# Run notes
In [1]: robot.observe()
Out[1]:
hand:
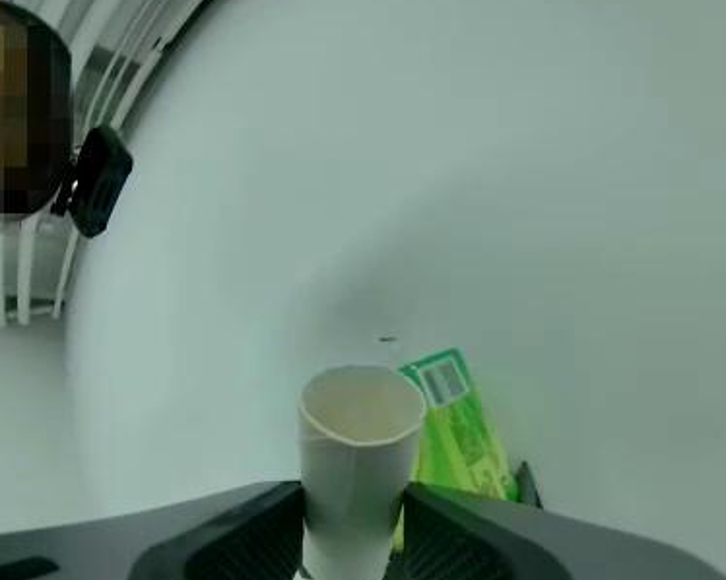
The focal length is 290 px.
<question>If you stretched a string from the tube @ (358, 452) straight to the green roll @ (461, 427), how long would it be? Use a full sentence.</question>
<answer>Measured in 3D, the distance from the tube @ (358, 452) to the green roll @ (461, 427) is 8.2 cm.</answer>
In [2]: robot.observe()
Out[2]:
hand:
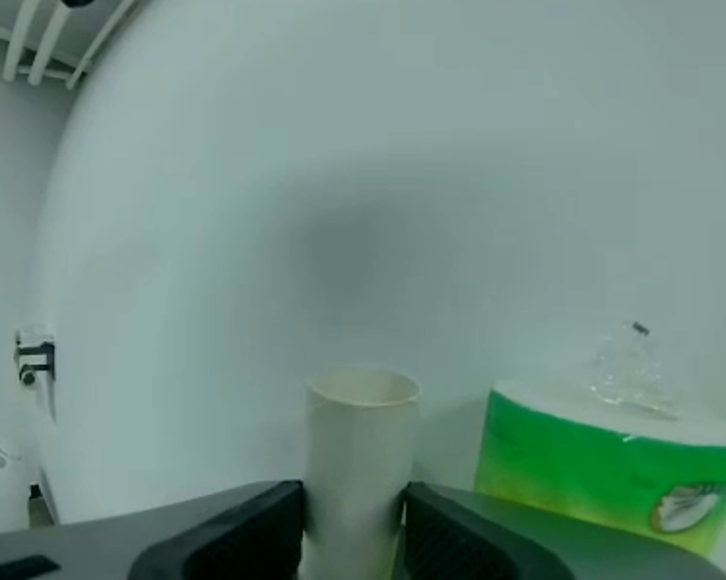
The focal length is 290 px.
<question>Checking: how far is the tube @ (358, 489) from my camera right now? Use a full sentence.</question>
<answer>The distance from the camera to the tube @ (358, 489) is 8.0 cm.</answer>
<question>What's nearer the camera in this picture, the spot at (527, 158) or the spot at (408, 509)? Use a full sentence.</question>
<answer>Between the spot at (527, 158) and the spot at (408, 509), the lens is nearest to the spot at (408, 509).</answer>
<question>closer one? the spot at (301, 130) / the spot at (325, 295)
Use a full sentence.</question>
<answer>Comparing the spot at (301, 130) with the spot at (325, 295), the nearer to the camera is the spot at (325, 295).</answer>
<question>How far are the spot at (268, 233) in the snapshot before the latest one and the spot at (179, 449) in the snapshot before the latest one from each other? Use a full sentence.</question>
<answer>The straight-line distance between the spot at (268, 233) in the snapshot before the latest one and the spot at (179, 449) in the snapshot before the latest one is 40.9 cm.</answer>
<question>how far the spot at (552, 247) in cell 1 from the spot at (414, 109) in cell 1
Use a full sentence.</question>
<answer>The spot at (414, 109) in cell 1 lies at a distance from the spot at (552, 247) in cell 1 of about 18.0 cm.</answer>
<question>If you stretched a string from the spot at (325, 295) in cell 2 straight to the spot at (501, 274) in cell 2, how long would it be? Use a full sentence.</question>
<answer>The spot at (501, 274) in cell 2 lies at a distance from the spot at (325, 295) in cell 2 of about 10.4 cm.</answer>
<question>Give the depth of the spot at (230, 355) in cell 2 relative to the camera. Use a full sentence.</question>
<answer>The spot at (230, 355) in cell 2 is at a depth of 21.7 cm.</answer>
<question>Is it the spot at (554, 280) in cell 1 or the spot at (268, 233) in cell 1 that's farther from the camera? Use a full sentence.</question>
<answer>Comparing how far the spot at (554, 280) in cell 1 and the spot at (268, 233) in cell 1 are from the camera, the farther is the spot at (268, 233) in cell 1.</answer>
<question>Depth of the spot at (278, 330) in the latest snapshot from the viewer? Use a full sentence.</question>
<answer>The spot at (278, 330) in the latest snapshot has a depth from the camera of 19.8 cm.</answer>
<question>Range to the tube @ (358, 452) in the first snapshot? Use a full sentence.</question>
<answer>The tube @ (358, 452) in the first snapshot sits 8.2 cm from the camera.</answer>
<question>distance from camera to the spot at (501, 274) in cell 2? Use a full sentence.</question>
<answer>The range from the camera to the spot at (501, 274) in cell 2 is 14.0 cm.</answer>
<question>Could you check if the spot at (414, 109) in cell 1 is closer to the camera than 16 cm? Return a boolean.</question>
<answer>False</answer>
